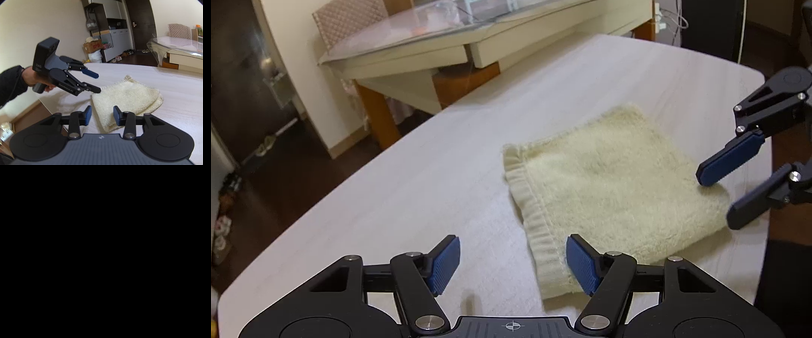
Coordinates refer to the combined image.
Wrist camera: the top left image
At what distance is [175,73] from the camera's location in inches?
10.65

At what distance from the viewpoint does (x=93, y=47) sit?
1994 millimetres

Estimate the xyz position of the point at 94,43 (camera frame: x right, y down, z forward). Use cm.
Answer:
(-15.0, -98.0, 198.6)

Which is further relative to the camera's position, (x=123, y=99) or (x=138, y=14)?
(x=138, y=14)

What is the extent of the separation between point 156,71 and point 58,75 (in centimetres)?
33.9

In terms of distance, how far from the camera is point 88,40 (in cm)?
200.0

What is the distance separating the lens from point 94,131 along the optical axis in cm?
16.6

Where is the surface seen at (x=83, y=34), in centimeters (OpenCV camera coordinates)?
(-44.4, -124.5, 202.1)

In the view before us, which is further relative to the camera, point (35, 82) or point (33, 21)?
point (33, 21)

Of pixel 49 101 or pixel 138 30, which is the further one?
pixel 138 30

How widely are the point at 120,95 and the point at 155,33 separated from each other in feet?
10.678

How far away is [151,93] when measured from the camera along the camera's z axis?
19.2 centimetres

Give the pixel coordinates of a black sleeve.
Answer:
[11,82]

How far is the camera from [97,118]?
0.639 feet

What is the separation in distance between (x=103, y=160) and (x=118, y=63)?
8.088 feet

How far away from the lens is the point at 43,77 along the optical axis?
0.718 feet

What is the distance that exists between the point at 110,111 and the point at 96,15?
9.069 feet

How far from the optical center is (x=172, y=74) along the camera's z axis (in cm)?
27.0
